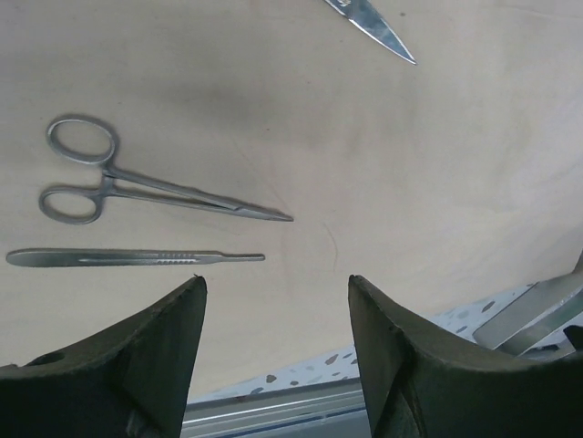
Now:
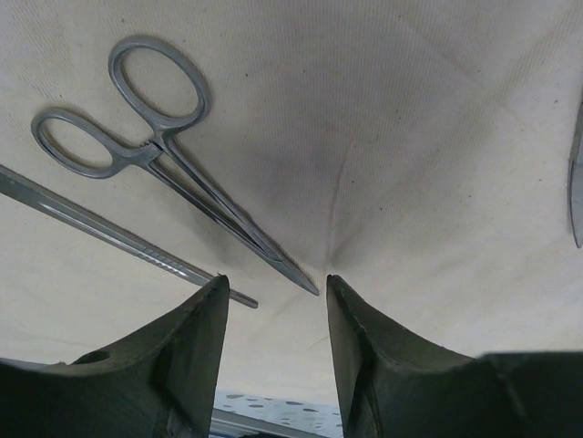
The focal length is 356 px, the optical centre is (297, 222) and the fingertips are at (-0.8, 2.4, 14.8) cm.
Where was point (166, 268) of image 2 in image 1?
[181, 263]
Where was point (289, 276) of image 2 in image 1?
[263, 217]
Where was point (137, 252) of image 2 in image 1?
[155, 261]
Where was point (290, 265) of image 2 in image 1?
[255, 209]
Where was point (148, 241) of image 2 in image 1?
[157, 249]
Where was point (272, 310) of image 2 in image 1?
[279, 254]
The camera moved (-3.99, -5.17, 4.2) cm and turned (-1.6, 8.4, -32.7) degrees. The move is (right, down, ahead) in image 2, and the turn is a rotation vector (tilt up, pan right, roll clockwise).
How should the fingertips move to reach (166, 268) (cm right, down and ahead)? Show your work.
Match in image 1: (181, 263)
Lens distortion: small
With the camera's turn undone = (181, 263) rotated by (1.6, -8.4, 32.7) degrees = (121, 167)
Shift in y = 167 − 268 = -101 px
Pixels from centre = 167 − 222 = -55 px
Depth = (focal length × move down − pixels from centre × move ahead) ÷ shift = (356 × (-5.17) − (-55) × 4.2) ÷ (-101) = (-1840.52 − (-231)) ÷ (-101) = -1609.52 ÷ (-101) = 15.9 cm
Right of the camera = (x − centre x) × depth ÷ focal length = (166 − 297) × 15.9 ÷ 356 = -5.9 cm
Down from the camera = (y − centre y) × depth ÷ focal length = (268 − 222) × 15.9 ÷ 356 = 2.1 cm
Offset = (right, down, depth) − fingertips = (-5.9, 2.1, 15.9) − (-0.8, 2.4, 14.8) = (-5.1, -0.3, 1.1) cm
Would closing now pinch that exact spot? no
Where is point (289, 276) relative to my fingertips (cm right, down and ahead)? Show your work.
Match in image 1: (263, 217)
Lens distortion: small
With the camera's turn undone = (263, 217) rotated by (1.6, -8.4, 32.7) degrees = (223, 175)
Shift in y = 175 − 276 = -101 px
Pixels from centre = 175 − 222 = -47 px
Depth = (focal length × move down − pixels from centre × move ahead) ÷ shift = (356 × (-5.17) − (-47) × 4.2) ÷ (-101) = (-1840.52 − (-197.4)) ÷ (-101) = -1643.12 ÷ (-101) = 16.3 cm
Right of the camera = (x − centre x) × depth ÷ focal length = (289 − 297) × 16.3 ÷ 356 = -0.4 cm
Down from the camera = (y − centre y) × depth ÷ focal length = (276 − 222) × 16.3 ÷ 356 = 2.5 cm
Offset = (right, down, depth) − fingertips = (-0.4, 2.5, 16.3) − (-0.8, 2.4, 14.8) = (0.4, 0.1, 1.5) cm
Would closing now pinch that exact spot? maybe
